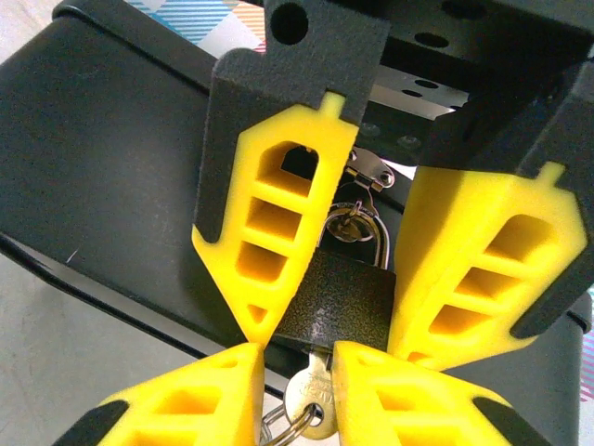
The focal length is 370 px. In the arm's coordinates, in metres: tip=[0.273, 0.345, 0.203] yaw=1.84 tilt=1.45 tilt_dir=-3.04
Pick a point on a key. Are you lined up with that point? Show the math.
Key: pixel (315, 399)
Where the gripper would land if lowered straight down: (298, 361)
Error right in the image ≈ 0.009 m
Error up in the image ≈ -0.006 m
Image right, in the arm's axes = (cos(yaw), sin(yaw)) = (cos(1.84), sin(1.84)) = (-0.266, 0.964)
Image up, in the arm's axes = (-sin(yaw), cos(yaw)) = (-0.964, -0.266)
Move = error right × image right + error up × image up = 0.009 × (-0.266, 0.964) + (-0.006) × (-0.964, -0.266) = (0.003, 0.010) m
Target = tip + move = (0.273, 0.345) + (0.003, 0.010) = (0.276, 0.355) m
Length of the move = √(0.003² + 0.010²) = 0.010 m
Lined up (within 0.02 m)? 0.010 < 0.02, so yes
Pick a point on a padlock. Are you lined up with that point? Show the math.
Padlock: pixel (336, 297)
Where the gripper would land if lowered straight down: (298, 361)
Error right in the image ≈ -0.003 m
Error up in the image ≈ 0.011 m
Image right, in the arm's axes = (cos(yaw), sin(yaw)) = (cos(1.84), sin(1.84)) = (-0.266, 0.964)
Image up, in the arm's axes = (-sin(yaw), cos(yaw)) = (-0.964, -0.266)
Move = error right × image right + error up × image up = -0.003 × (-0.266, 0.964) + 0.011 × (-0.964, -0.266) = (-0.010, -0.006) m
Target = tip + move = (0.273, 0.345) + (-0.010, -0.006) = (0.263, 0.339) m
Length of the move = √((-0.010)² + (-0.006)²) = 0.012 m
Lined up (within 0.02 m)? 0.012 < 0.02, so yes
